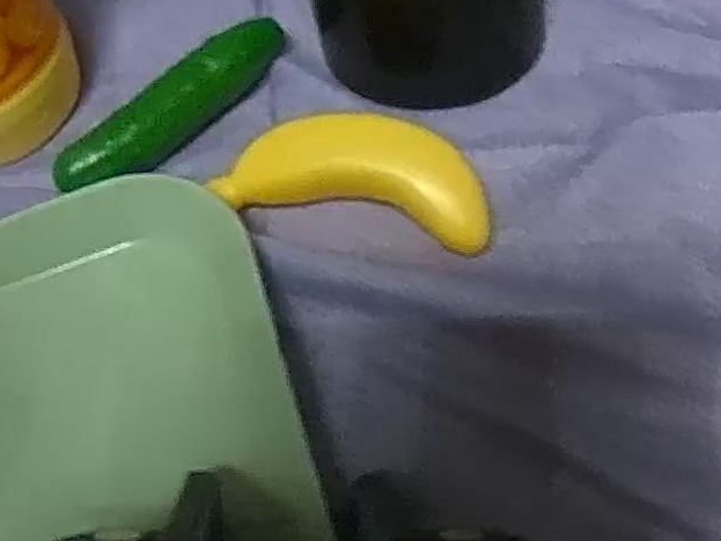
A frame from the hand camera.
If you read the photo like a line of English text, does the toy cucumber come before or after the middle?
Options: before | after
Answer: before
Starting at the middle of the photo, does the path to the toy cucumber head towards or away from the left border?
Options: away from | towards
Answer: towards
